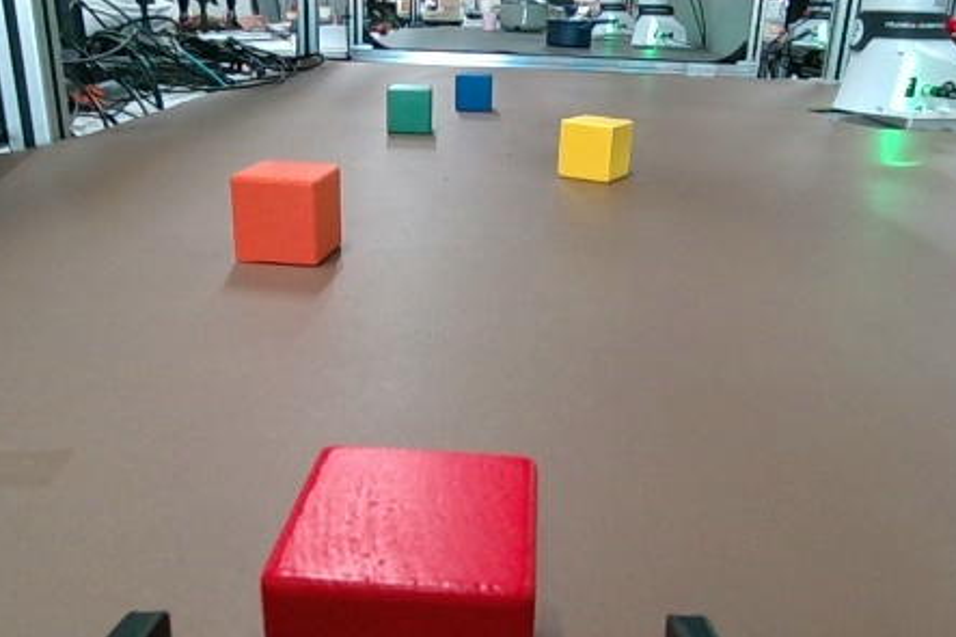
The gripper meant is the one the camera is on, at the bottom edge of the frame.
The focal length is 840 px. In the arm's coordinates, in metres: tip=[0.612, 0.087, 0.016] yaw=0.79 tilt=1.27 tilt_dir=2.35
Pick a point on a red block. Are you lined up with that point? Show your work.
Red block: pixel (395, 584)
Spot straight below the gripper: (420, 634)
Gap right in the picture: about -0.004 m
Gap up in the picture: about -0.012 m, ignoring height (the point only appears above the landing spot because of the viewpoint)
Picture right, in the arm's axes = (cos(yaw), sin(yaw)) = (cos(0.79), sin(0.79)) = (0.704, 0.710)
Picture up, in the arm's axes = (-sin(yaw), cos(yaw)) = (-0.710, 0.704)
Move = gap right * picture right + gap up * picture up = -0.004 * (0.704, 0.710) + (-0.012) * (-0.710, 0.704) = (0.006, -0.011) m
Target = tip + move = (0.612, 0.087) + (0.006, -0.011) = (0.618, 0.076) m
Length of the move = sqrt(0.006^2 + (-0.011)^2) = 0.013 m
Lined up (within 0.02 m)? 0.013 < 0.02, so yes
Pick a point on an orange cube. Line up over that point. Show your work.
Orange cube: pixel (285, 201)
Spot straight below the gripper: (420, 634)
Gap right in the picture: about -0.090 m
Gap up in the picture: about 0.318 m
Picture right, in the arm's axes = (cos(yaw), sin(yaw)) = (cos(0.79), sin(0.79)) = (0.704, 0.710)
Picture up, in the arm's axes = (-sin(yaw), cos(yaw)) = (-0.710, 0.704)
Move = gap right * picture right + gap up * picture up = -0.090 * (0.704, 0.710) + 0.318 * (-0.710, 0.704) = (-0.289, 0.160) m
Target = tip + move = (0.612, 0.087) + (-0.289, 0.160) = (0.323, 0.247) m
Length of the move = sqrt((-0.289)^2 + 0.160^2) = 0.330 m
Lined up before moving (within 0.02 m)? 0.330 >= 0.02, so no
